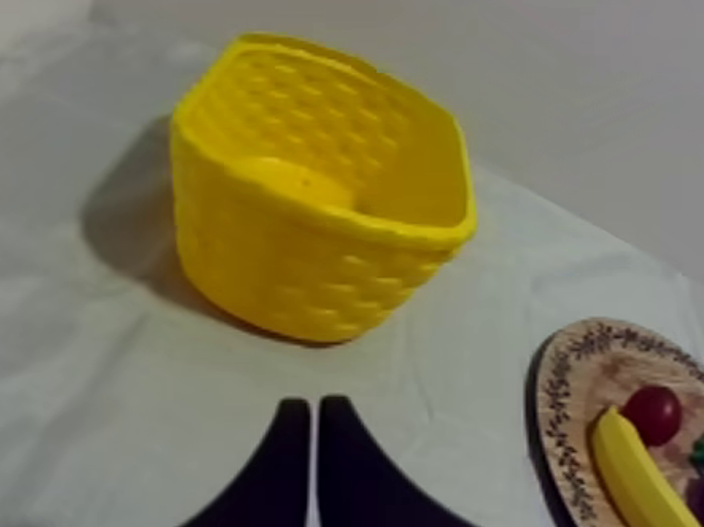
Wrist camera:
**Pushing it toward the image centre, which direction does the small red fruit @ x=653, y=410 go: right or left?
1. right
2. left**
2

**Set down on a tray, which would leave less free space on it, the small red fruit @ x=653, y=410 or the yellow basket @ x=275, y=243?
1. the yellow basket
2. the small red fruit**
1

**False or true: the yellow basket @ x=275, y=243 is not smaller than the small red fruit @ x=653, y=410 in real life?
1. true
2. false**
1

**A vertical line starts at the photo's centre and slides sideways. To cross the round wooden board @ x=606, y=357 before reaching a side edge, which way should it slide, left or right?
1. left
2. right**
2

